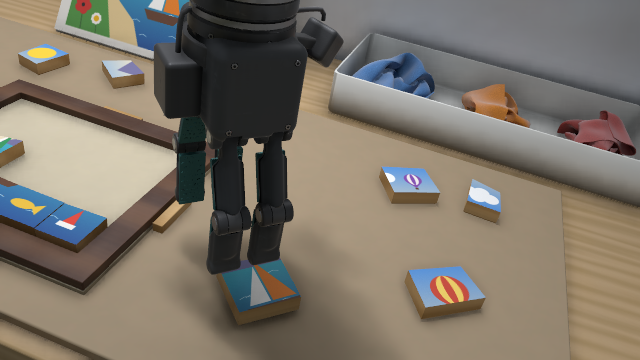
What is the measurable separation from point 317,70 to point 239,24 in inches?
22.27

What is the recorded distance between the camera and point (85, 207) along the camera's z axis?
1.579ft

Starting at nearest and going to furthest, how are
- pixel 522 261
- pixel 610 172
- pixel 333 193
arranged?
pixel 522 261
pixel 333 193
pixel 610 172

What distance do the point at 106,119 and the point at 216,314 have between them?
0.288 m

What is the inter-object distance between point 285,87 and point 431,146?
42.5cm

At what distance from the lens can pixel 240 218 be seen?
34.1 centimetres

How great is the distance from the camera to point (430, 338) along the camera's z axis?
427 mm

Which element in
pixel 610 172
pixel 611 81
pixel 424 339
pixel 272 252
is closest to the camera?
pixel 272 252

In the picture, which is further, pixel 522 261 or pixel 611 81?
pixel 611 81

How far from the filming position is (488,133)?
674 mm

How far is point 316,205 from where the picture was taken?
1.789 ft

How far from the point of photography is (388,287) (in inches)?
18.35

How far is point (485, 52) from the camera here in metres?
0.825

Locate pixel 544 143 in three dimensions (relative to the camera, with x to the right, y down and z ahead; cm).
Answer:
(27.3, -4.4, 65.7)

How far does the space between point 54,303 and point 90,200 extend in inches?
4.64

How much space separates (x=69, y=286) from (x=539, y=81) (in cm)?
68.9

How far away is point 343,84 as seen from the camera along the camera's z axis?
0.706 metres

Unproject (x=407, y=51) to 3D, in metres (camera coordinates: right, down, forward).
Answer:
(0.137, -0.202, 0.848)

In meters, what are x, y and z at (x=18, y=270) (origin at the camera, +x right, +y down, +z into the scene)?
(-0.233, 0.070, 0.418)

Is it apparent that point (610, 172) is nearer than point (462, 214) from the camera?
No

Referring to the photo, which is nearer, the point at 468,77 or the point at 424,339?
the point at 424,339

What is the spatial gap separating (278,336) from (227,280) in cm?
5.9

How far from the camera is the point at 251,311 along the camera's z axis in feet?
1.324
